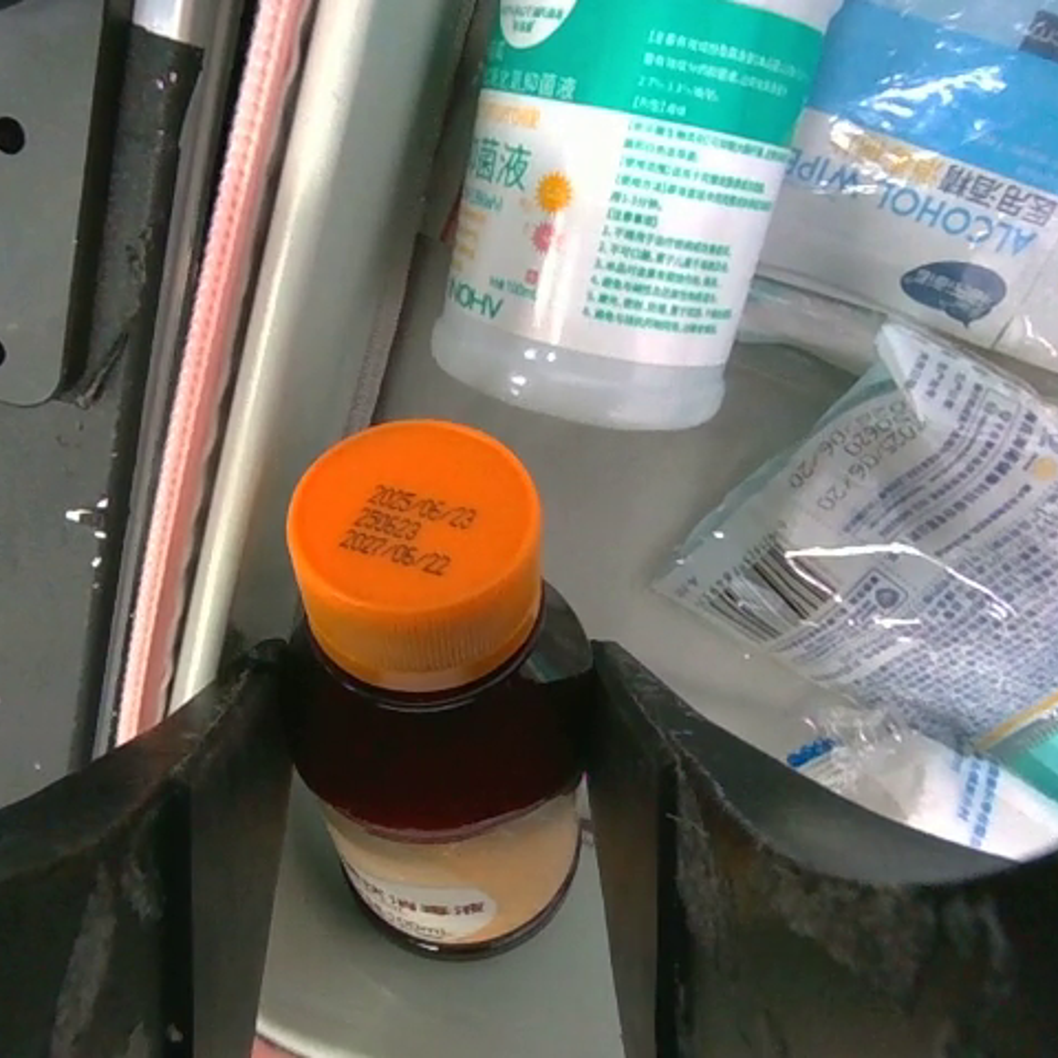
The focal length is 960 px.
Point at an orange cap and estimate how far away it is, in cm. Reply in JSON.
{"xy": [424, 662], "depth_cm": 10.8}
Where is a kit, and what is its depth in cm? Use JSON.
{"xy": [691, 497], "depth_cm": 18.7}
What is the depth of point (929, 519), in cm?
15.6
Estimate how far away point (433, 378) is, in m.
0.19
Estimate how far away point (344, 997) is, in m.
0.15
